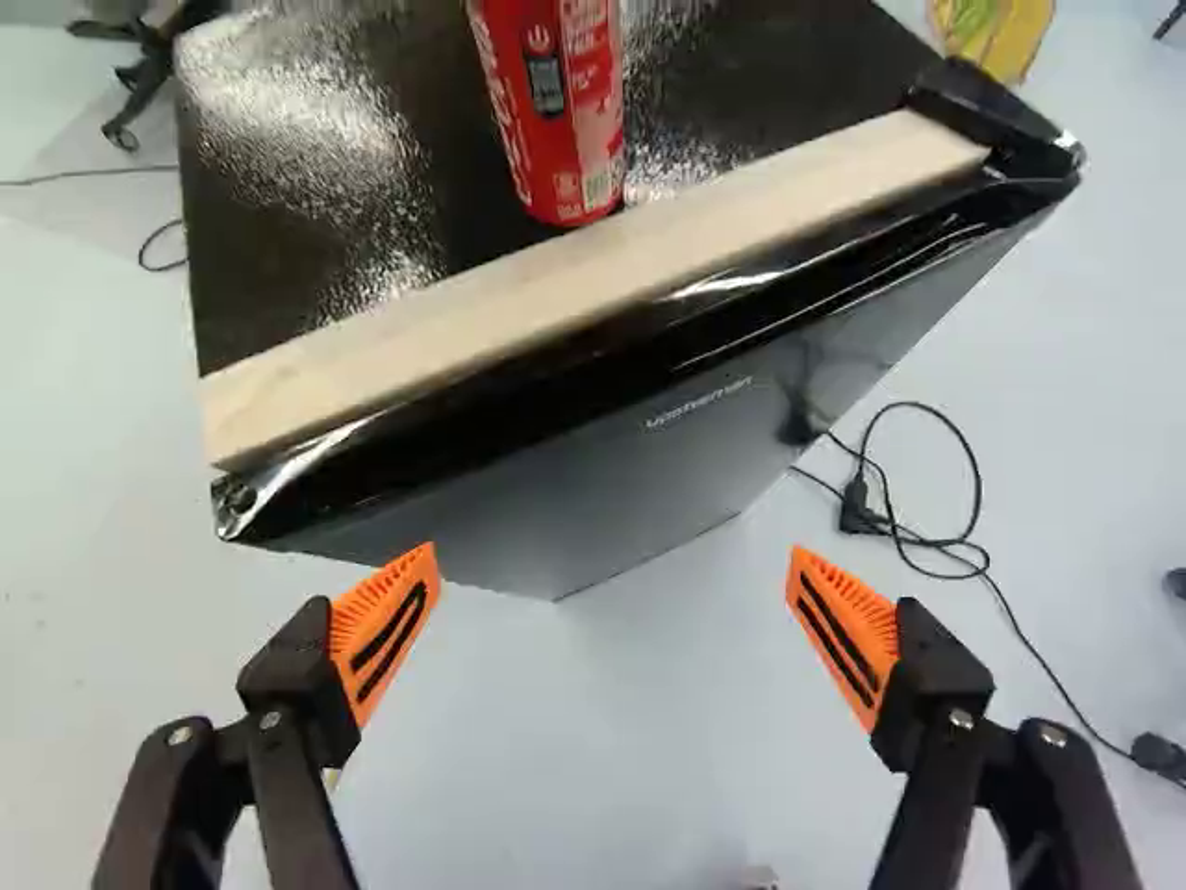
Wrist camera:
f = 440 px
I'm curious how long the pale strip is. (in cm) 43.1 cm.
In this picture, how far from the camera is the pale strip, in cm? 22.4 cm.
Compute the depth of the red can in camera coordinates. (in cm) 15.8 cm.
